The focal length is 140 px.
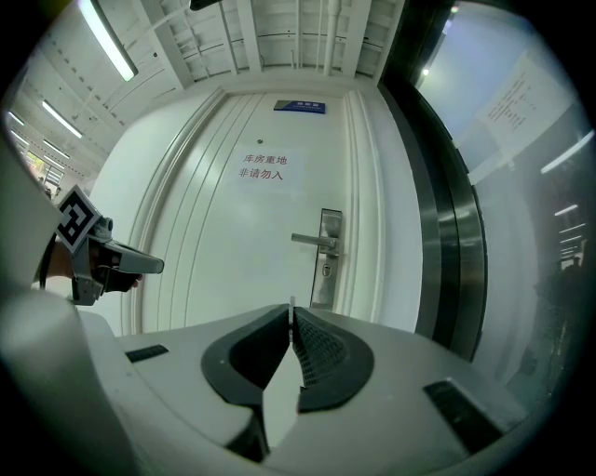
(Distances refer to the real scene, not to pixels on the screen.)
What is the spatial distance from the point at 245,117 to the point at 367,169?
723 millimetres

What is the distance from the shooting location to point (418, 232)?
0.452 meters

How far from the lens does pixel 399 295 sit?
395 millimetres

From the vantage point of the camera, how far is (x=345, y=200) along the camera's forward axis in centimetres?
51.0

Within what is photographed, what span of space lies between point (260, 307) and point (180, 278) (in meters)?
0.331

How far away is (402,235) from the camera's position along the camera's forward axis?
44.7 centimetres

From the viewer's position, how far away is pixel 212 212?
0.494 m

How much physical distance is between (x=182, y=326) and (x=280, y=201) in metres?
0.611

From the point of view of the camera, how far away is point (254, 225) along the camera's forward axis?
0.483m

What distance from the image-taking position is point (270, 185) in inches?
20.58

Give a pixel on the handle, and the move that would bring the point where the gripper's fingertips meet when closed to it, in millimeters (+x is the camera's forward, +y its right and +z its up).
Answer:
(312, 242), offset (296, 52, 33)

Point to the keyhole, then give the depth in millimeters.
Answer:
(326,271), 440 millimeters

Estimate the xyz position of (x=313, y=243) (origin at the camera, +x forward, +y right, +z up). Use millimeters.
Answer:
(404, 48, -23)

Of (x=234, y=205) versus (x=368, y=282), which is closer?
(x=368, y=282)

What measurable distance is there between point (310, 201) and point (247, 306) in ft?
1.398

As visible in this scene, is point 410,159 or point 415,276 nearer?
point 415,276

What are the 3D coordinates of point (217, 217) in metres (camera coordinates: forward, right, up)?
(0.489, -0.300, 0.069)

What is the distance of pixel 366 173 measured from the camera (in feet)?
1.607

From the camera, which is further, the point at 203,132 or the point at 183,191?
the point at 203,132
